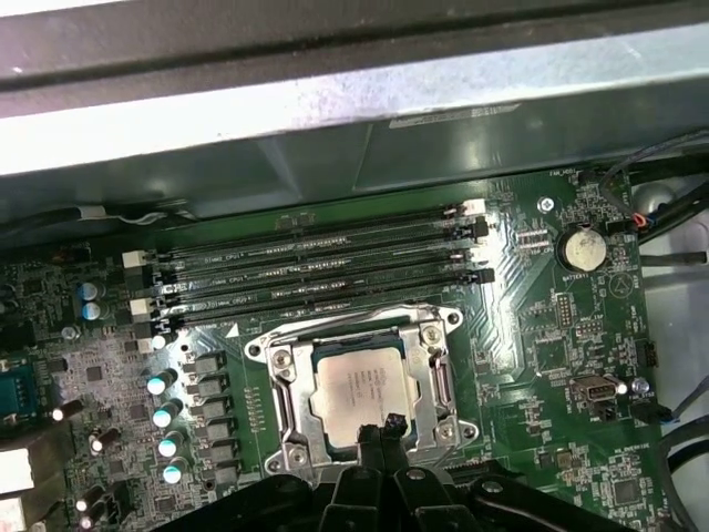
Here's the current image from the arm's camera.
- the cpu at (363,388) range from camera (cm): 20
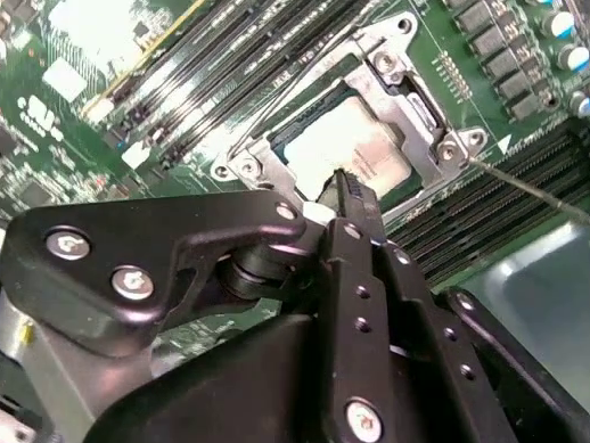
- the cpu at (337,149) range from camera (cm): 19
